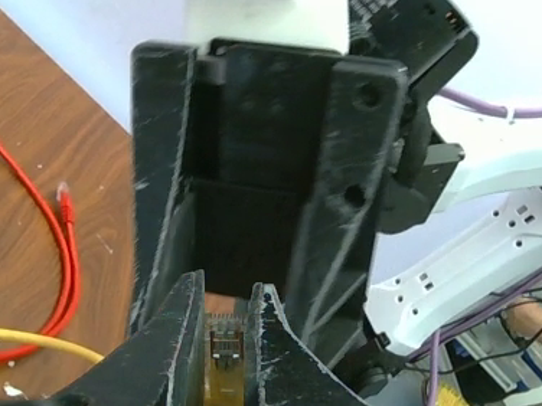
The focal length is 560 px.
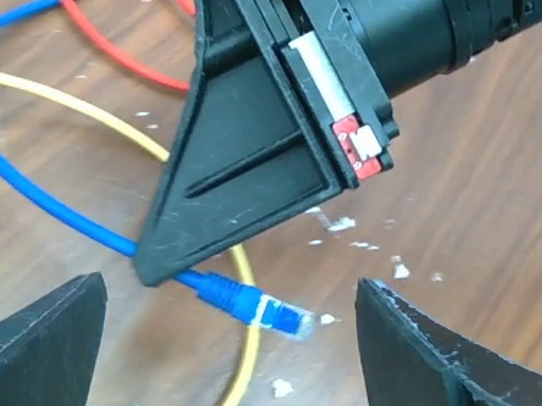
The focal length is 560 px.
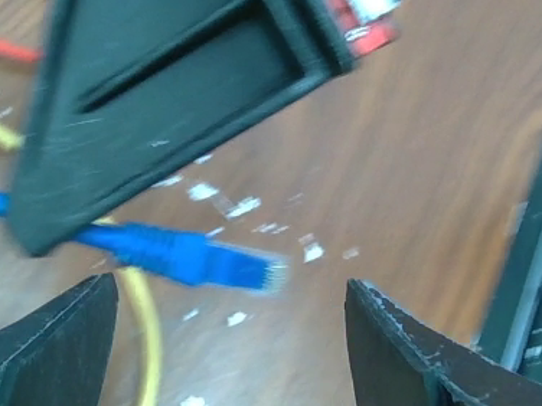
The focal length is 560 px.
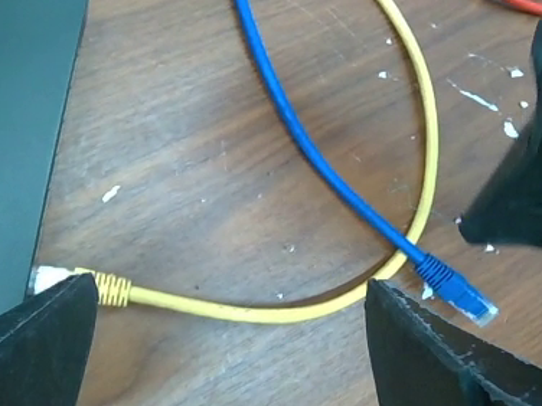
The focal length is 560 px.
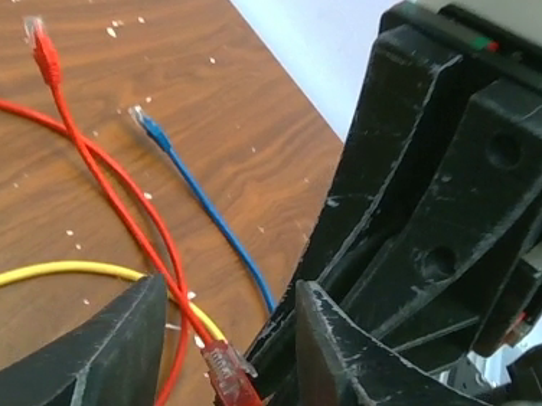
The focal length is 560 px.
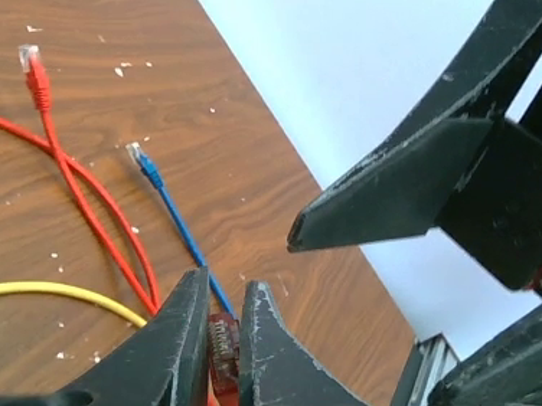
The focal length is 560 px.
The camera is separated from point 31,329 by 32.3 centimeters.
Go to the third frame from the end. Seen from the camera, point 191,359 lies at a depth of 24.2 centimeters.
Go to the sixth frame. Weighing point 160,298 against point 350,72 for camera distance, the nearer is point 160,298.
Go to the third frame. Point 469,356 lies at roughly 9.3 centimeters from the camera.
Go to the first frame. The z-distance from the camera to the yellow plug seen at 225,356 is 12.5 centimeters.
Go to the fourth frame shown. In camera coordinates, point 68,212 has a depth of 23.2 centimeters.
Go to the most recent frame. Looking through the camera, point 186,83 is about 62.2 centimeters away.
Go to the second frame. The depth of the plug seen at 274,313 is 20.5 centimeters.
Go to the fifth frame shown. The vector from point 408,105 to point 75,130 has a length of 31.5 centimeters.
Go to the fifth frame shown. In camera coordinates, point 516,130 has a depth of 11.9 centimeters.
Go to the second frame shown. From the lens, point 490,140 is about 40.9 centimeters away.
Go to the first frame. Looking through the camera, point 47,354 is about 40.8 centimeters away.
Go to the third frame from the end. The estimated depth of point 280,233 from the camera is 26.3 centimeters.
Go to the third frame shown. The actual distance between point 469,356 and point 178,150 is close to 7.4 centimeters.
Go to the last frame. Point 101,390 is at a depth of 7.7 centimeters.
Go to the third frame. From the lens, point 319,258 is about 31.3 centimeters away.
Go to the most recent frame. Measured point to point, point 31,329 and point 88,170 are 14.3 centimeters apart.
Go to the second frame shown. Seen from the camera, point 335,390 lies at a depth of 30.5 centimeters.
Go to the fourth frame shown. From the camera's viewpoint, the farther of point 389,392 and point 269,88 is point 269,88.
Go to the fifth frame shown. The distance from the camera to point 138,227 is 39.3 centimeters.
